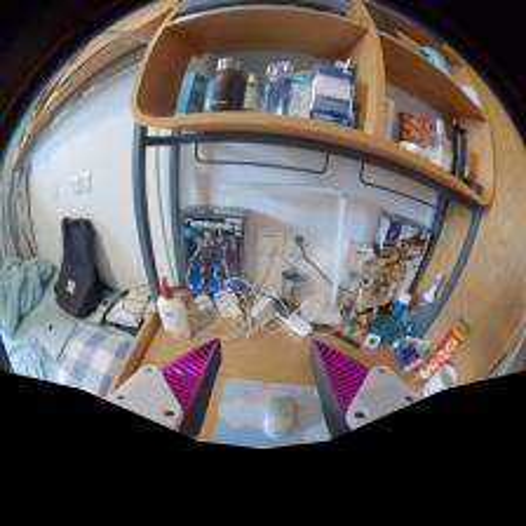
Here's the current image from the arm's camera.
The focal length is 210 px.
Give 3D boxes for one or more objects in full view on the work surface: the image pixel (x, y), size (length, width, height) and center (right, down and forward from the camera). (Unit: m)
white bottle with red cap: [172, 311]; [0.073, 0.044, 0.158]; [-0.229, 0.152, 0.492] m
white power strip: [301, 327]; [0.107, 0.032, 0.043]; [0.095, 0.189, 0.594] m

